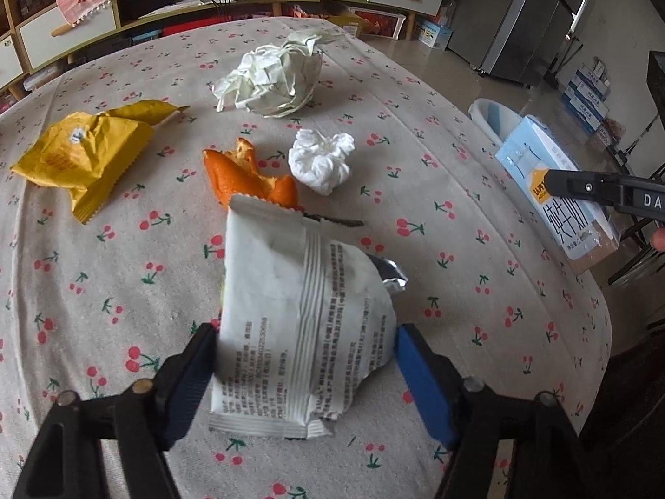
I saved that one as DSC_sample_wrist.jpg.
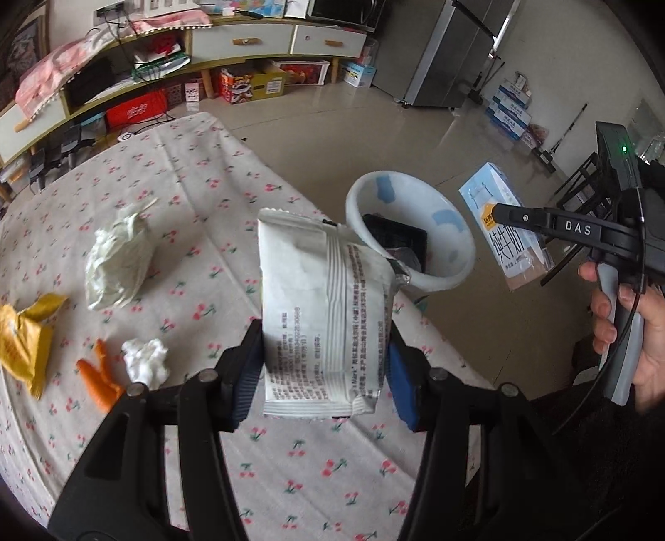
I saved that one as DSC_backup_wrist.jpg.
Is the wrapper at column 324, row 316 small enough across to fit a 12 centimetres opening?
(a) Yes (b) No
a
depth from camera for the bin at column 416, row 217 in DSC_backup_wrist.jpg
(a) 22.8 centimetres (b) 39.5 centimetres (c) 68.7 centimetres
b
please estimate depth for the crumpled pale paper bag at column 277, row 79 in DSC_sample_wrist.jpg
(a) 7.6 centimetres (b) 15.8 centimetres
b
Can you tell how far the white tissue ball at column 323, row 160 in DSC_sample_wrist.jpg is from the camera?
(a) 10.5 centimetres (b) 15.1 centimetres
b
